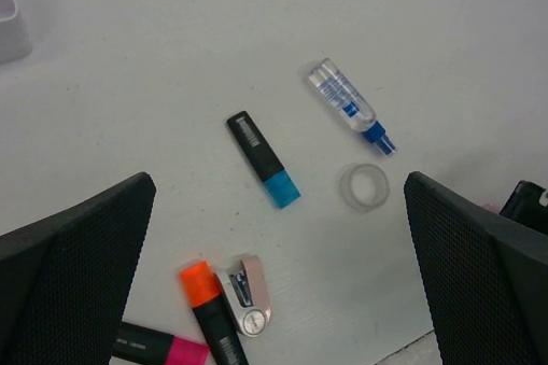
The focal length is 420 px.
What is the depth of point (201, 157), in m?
0.41
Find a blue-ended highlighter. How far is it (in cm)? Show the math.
Location: (261, 155)
Edges: (235, 115), (290, 203)
Apparent size = √((290 - 235)² + (203 - 115)²) = 104 px
Physical size ≈ 10.4 cm
Depth = focal length · physical size / apparent size = 420 · 10.4 / 104 = 42.0 cm
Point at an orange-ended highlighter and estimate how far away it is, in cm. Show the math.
Location: (202, 292)
Edges: (201, 329), (230, 316)
Apparent size = √((230 - 201)² + (329 - 316)²) = 32 px
Physical size ≈ 2.6 cm
Depth = focal length · physical size / apparent size = 420 · 2.6 / 32 = 34.1 cm
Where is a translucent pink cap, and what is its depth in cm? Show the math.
Location: (186, 359)
Edges: (169, 353), (204, 363)
Apparent size = √((204 - 169)² + (363 - 353)²) = 36 px
Physical size ≈ 3.1 cm
Depth = focal length · physical size / apparent size = 420 · 3.1 / 36 = 36.2 cm
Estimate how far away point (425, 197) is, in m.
0.13
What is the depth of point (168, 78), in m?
0.42
